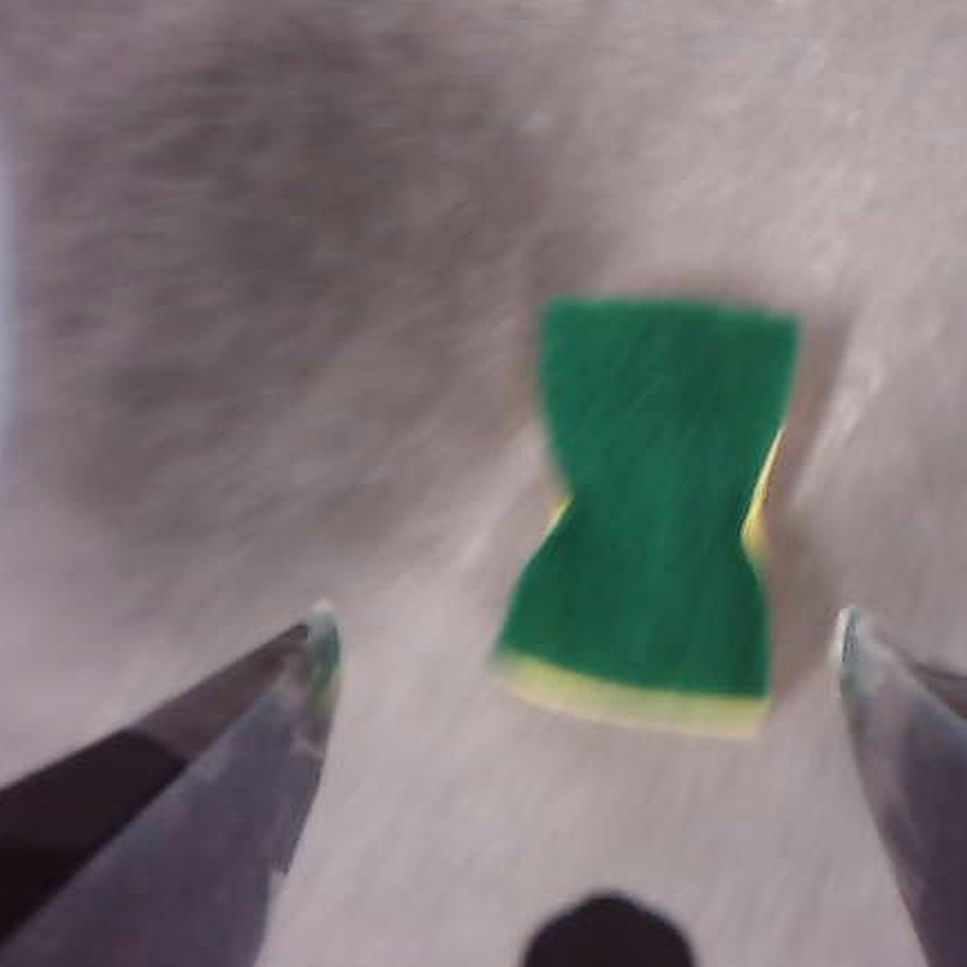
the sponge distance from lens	244 millimeters
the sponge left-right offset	right 11 millimeters
